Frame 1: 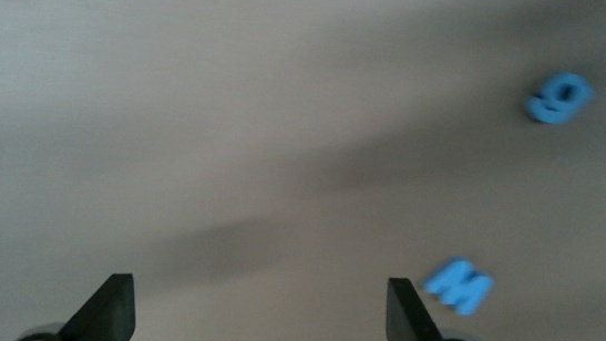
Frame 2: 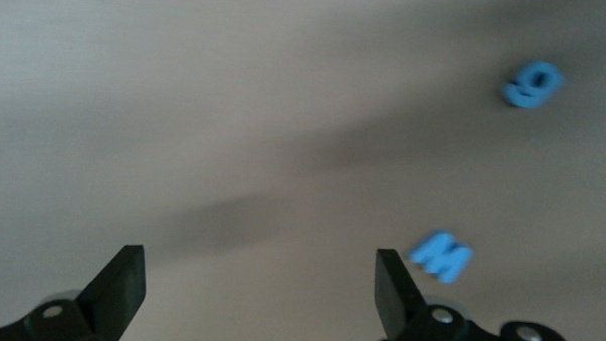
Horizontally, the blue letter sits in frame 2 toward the right.
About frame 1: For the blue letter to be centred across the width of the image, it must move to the left.
